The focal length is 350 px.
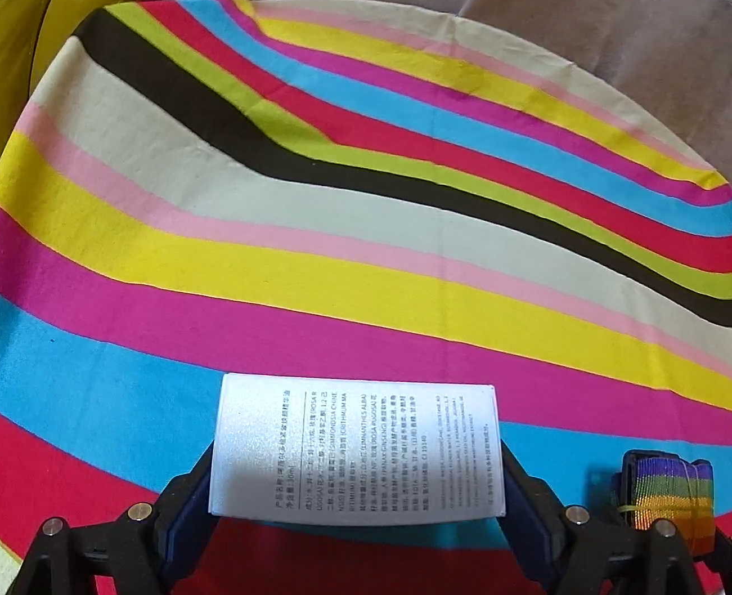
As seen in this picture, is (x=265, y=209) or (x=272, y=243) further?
(x=265, y=209)

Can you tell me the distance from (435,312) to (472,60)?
0.39m

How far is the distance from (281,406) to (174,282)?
0.436 feet

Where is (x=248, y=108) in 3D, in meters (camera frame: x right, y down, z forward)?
(-0.098, -0.166, 0.256)

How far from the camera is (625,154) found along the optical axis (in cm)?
38.9

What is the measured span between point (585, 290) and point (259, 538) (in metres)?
0.27

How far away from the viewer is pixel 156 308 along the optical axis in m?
0.17

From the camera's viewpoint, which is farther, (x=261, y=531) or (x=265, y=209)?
(x=265, y=209)

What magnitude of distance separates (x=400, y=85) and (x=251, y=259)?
1.070ft

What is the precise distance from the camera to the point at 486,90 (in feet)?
1.27

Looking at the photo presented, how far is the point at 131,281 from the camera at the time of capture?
174 mm

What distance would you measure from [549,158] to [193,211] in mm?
410

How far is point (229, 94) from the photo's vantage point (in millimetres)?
242

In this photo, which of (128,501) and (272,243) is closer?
(128,501)

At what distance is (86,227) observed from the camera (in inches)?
6.55

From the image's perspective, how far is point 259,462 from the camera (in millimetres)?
79

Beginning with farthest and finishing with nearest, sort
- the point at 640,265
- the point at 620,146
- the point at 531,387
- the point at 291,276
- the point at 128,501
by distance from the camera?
the point at 620,146, the point at 640,265, the point at 291,276, the point at 531,387, the point at 128,501

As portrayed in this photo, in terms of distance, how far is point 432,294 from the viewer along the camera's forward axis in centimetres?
20.2

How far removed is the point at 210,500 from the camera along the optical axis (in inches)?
2.81

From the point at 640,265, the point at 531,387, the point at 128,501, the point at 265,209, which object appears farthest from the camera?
the point at 640,265

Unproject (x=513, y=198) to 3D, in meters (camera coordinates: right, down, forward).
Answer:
(0.144, -0.100, 0.309)

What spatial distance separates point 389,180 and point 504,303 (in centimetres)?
14.4

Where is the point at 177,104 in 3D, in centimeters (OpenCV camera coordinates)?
(-14.2, -15.6, 20.9)
